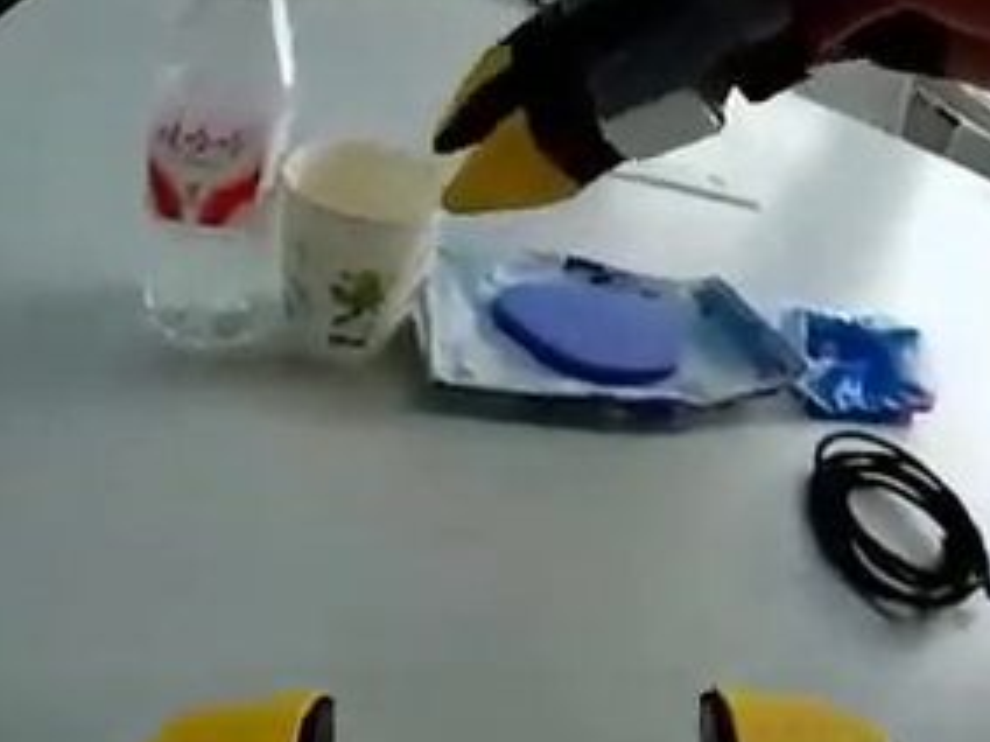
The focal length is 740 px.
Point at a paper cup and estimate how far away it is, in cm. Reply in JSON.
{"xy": [362, 204], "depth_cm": 27.9}
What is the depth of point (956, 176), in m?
1.302
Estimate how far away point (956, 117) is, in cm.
209.5
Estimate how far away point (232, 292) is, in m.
0.279
